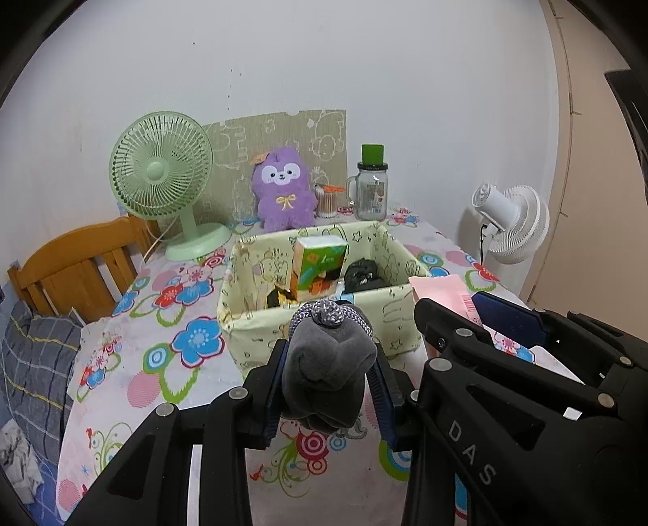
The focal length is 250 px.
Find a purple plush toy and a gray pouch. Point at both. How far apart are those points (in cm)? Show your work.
Purple plush toy: pixel (284, 190), depth ≈ 52.4 cm
Gray pouch: pixel (328, 372), depth ≈ 7.9 cm
Gap in the image plane ≈ 25.4 cm
Depth gap = 52.4 - 7.9 = 44.5 cm
Straight-line distance = √(gap in the image plane² + depth gap²) = √(25.4² + 44.5²) = 51.2 cm
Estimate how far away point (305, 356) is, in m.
0.08
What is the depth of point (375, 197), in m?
0.56
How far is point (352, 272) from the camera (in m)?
0.31
